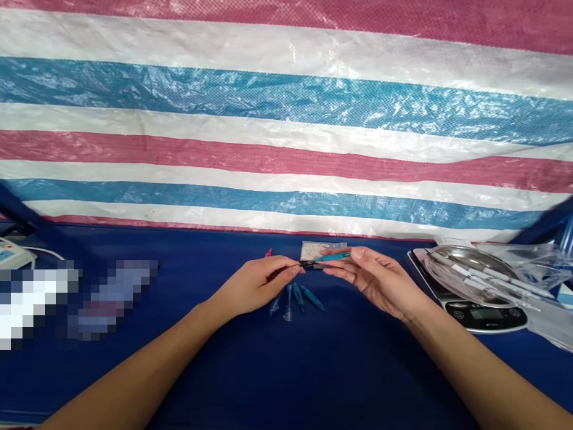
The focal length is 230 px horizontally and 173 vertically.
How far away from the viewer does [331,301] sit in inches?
15.29

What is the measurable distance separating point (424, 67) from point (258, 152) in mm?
278

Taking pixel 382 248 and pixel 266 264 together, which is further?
pixel 382 248

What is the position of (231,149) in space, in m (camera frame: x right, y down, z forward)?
(-0.098, -0.157, 0.414)

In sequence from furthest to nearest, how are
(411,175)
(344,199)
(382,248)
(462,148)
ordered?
(382,248) > (344,199) > (411,175) > (462,148)

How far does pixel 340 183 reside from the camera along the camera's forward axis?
0.460 meters

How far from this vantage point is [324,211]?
0.513m

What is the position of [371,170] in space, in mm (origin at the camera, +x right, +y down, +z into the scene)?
(152, -106, 399)

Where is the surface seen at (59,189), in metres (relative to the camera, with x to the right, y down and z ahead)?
(-0.489, -0.074, 0.511)

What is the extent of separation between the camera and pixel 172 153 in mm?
444

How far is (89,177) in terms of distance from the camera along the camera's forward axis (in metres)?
0.481

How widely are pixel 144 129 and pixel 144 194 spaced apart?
7.73 inches

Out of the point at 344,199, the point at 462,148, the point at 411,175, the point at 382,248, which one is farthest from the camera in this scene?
the point at 382,248

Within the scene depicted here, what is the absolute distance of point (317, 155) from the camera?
1.292 ft

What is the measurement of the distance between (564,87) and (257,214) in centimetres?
54.2

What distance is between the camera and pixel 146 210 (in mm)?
553

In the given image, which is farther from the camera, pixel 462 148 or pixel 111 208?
pixel 111 208

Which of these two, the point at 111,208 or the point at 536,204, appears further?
the point at 111,208

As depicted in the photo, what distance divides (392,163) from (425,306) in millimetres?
289

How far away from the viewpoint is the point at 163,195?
1.729ft

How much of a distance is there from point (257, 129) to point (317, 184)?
0.176 m

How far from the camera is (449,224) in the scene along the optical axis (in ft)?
1.564

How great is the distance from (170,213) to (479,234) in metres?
0.717
